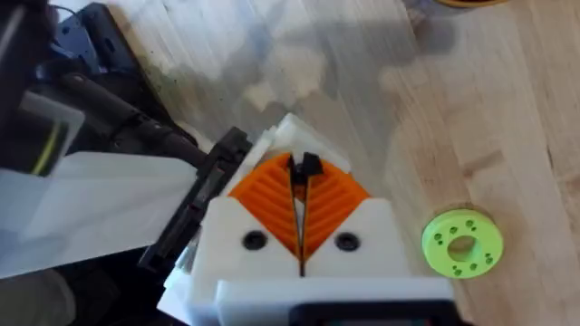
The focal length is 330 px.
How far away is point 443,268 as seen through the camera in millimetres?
403

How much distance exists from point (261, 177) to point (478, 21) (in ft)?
1.028

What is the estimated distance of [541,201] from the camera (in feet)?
1.288

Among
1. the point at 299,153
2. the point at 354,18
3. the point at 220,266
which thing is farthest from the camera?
the point at 354,18

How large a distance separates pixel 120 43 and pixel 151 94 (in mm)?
65

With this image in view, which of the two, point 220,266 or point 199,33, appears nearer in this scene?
point 220,266

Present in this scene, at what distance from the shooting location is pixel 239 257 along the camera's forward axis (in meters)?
0.120

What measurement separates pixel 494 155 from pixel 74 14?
0.504 meters

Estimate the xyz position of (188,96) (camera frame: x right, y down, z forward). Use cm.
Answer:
(-12.4, -7.3, 39.0)

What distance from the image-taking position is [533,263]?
415 mm

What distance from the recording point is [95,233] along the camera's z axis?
0.172 metres

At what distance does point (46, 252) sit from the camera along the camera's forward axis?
156mm

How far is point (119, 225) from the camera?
0.182 meters

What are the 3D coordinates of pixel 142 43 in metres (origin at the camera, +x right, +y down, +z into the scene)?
(-0.172, -0.132, 0.378)

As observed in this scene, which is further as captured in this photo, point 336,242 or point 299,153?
point 299,153

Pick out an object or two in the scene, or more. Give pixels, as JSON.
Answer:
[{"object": "white holder block", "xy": [283, 127]}]

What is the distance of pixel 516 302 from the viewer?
1.417ft

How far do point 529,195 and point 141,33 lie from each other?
48.8 centimetres
